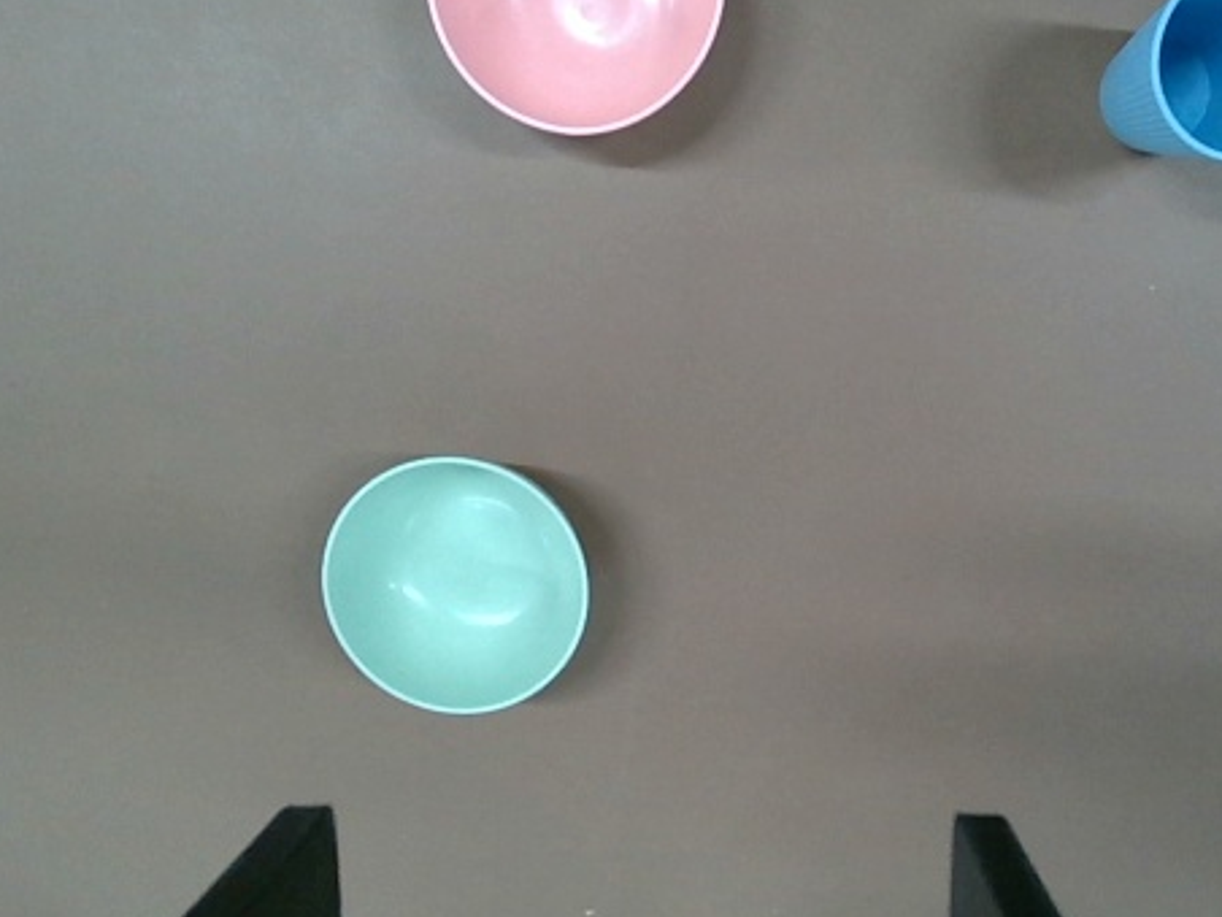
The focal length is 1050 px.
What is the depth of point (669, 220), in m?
0.54
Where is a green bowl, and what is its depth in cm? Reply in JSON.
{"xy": [455, 580], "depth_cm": 57.6}
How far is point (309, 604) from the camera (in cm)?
58.7
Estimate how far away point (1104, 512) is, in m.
0.56
